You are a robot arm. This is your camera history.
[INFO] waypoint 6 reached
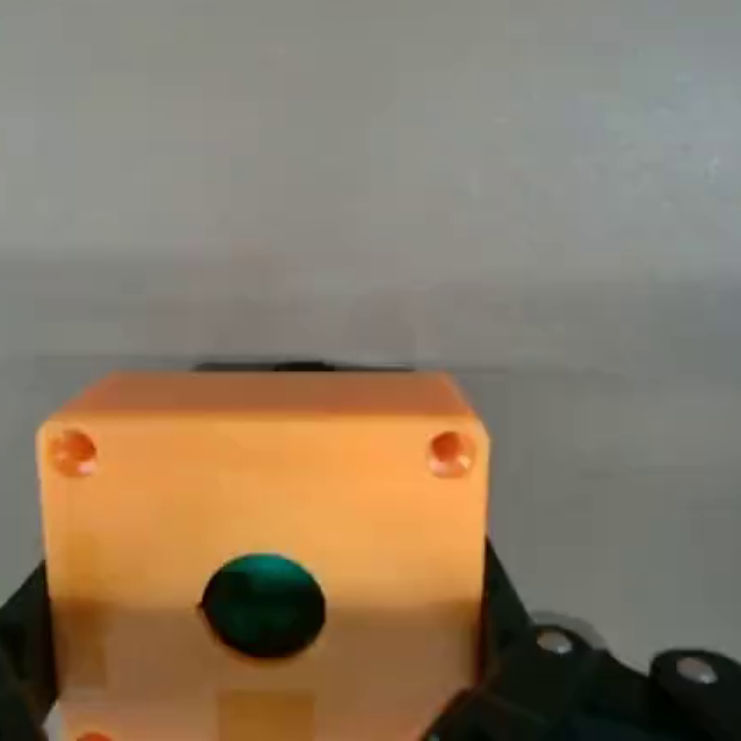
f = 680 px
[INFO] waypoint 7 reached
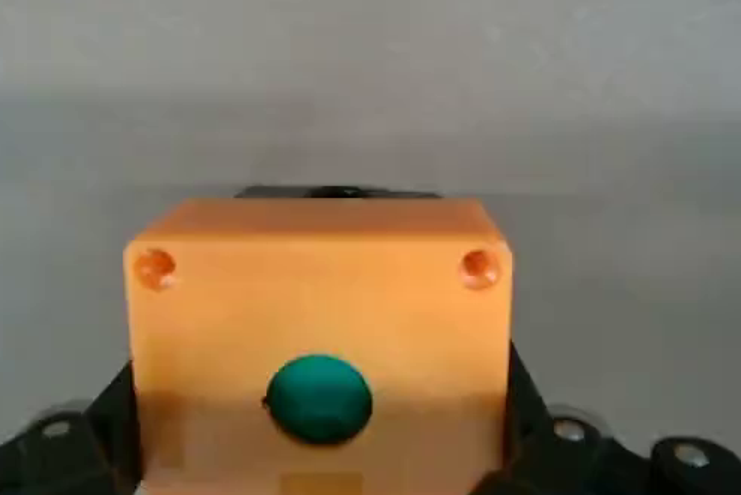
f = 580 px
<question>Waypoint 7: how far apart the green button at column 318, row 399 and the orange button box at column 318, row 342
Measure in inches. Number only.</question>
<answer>0.5</answer>
